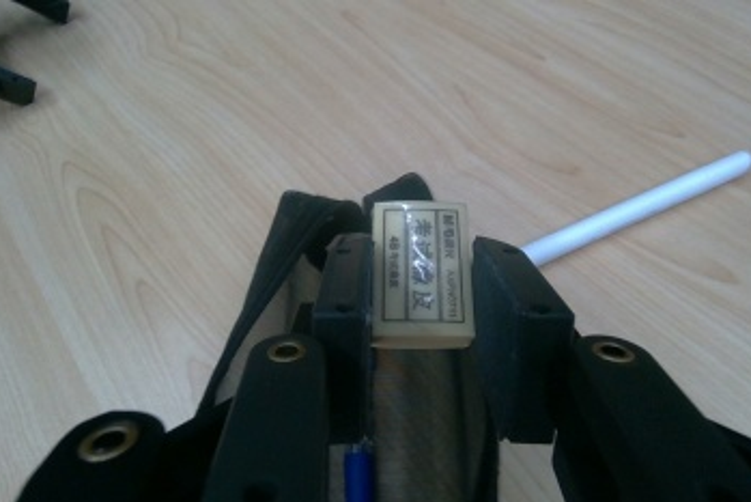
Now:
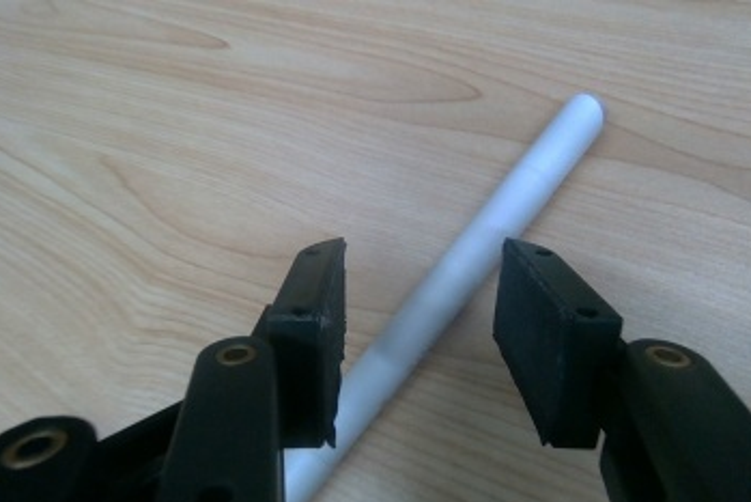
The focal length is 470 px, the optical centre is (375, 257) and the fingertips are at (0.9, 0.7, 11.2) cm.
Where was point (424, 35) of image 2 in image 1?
[662, 98]
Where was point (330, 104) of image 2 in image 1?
[598, 111]
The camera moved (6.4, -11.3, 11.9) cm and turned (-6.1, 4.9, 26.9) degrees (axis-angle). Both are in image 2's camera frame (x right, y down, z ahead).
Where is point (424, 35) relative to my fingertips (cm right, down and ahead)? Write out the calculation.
Same point in image 1: (662, 98)
Lens distortion: small
With the camera's turn undone = (662, 98) rotated by (6.1, -4.9, -26.9) degrees = (511, -58)
Shift in y = -58 - 35 = -93 px
Pixels from centre = -58 - 257 = -315 px
Depth = (focal length * move down - pixels from centre * move ahead) / shift = (470 * (-11.3) - (-315) * 11.9) / (-93) = (-5311 - (-3748.5)) / (-93) = -1562.5 / (-93) = 16.8 cm
Right of the camera = (x - centre x) * depth / focal length = (424 - 375) * 16.8 / 470 = 1.8 cm
Down from the camera = (y - centre y) * depth / focal length = (35 - 257) * 16.8 / 470 = -7.9 cm
Offset = (right, down, depth) - fingertips = (1.8, -7.9, 16.8) - (0.9, 0.7, 11.2) = (0.9, -8.6, 5.6) cm
Between the fingers? no
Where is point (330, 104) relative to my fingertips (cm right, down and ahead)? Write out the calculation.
Same point in image 1: (598, 111)
Lens distortion: small
With the camera's turn undone = (598, 111) rotated by (6.1, -4.9, -26.9) degrees = (459, -18)
Shift in x = 459 - 330 = 129 px
Pixels from centre = 459 - 375 = 84 px
Depth = (focal length * move right - pixels from centre * move ahead) / shift = (470 * 6.4 - 84 * 11.9) / 129 = (3008 - 999.6) / 129 = 2008.4 / 129 = 15.6 cm
Right of the camera = (x - centre x) * depth / focal length = (330 - 375) * 15.6 / 470 = -1.5 cm
Down from the camera = (y - centre y) * depth / focal length = (104 - 257) * 15.6 / 470 = -5.1 cm
Offset = (right, down, depth) - fingertips = (-1.5, -5.1, 15.6) - (0.9, 0.7, 11.2) = (-2.4, -5.8, 4.4) cm
Between the fingers? no
